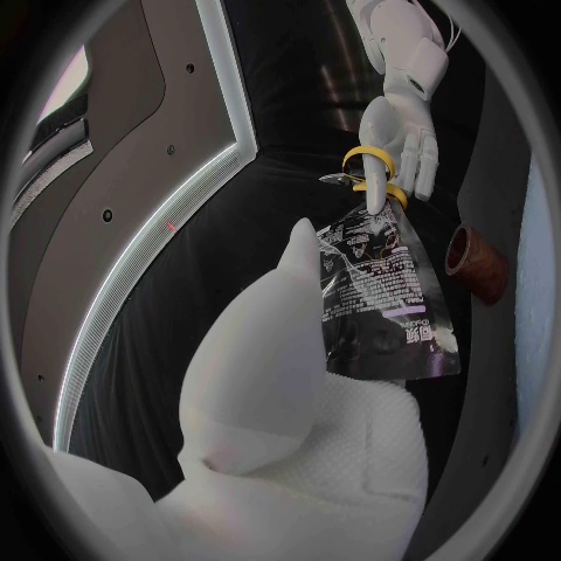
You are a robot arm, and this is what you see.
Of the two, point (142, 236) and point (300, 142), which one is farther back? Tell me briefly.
Point (300, 142), by depth.

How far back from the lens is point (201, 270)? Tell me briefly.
85.1 centimetres, roughly.

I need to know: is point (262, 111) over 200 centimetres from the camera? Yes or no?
No.

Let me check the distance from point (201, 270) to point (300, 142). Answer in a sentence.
It comes to 108.0 centimetres.

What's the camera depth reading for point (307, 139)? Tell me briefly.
Roughly 105.4 centimetres.

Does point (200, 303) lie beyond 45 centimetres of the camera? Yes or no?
Yes.

